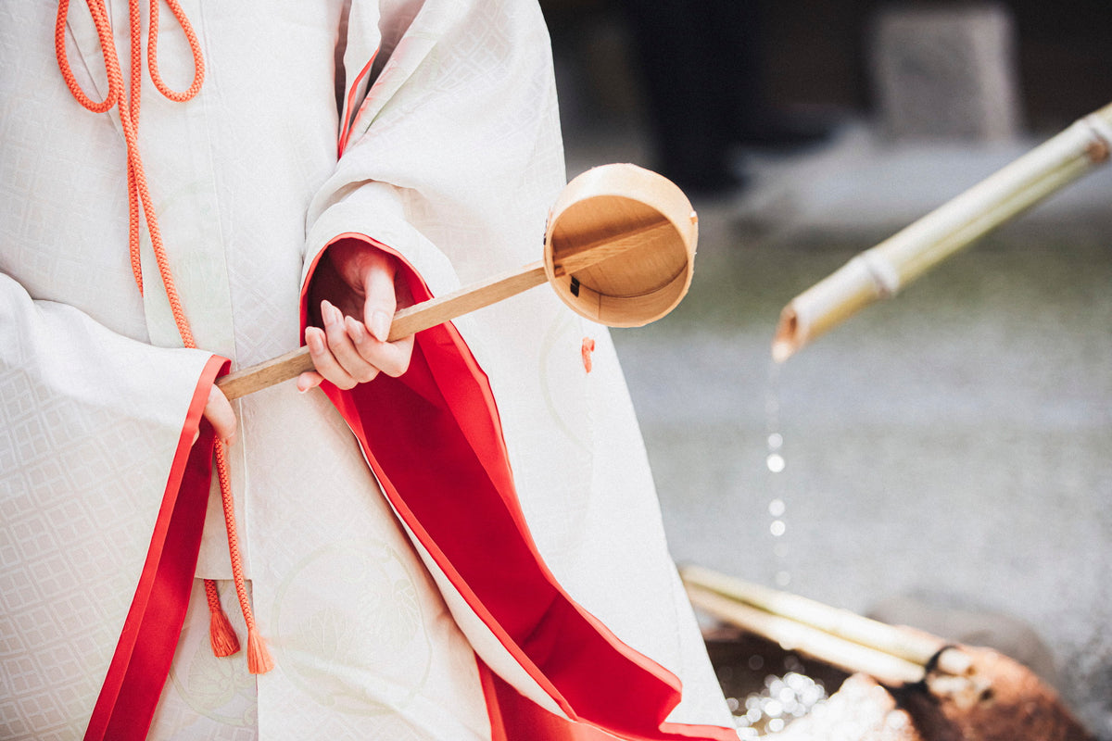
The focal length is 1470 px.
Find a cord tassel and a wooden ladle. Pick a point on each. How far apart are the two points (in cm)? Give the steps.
Cord tassel: pixel (219, 624), depth ≈ 104.8 cm
Wooden ladle: pixel (580, 265), depth ≈ 95.2 cm
Gap in the image plane ≈ 35.8 cm
Depth gap = 104.8 - 95.2 = 9.6 cm
Total distance = √(gap in the image plane² + depth gap²) = √(35.8² + 9.6²) = 37.1 cm
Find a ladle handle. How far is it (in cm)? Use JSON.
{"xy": [398, 328], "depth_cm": 98.6}
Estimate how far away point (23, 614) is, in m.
1.01
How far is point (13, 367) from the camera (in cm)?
100.4
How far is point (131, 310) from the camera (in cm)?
104.3
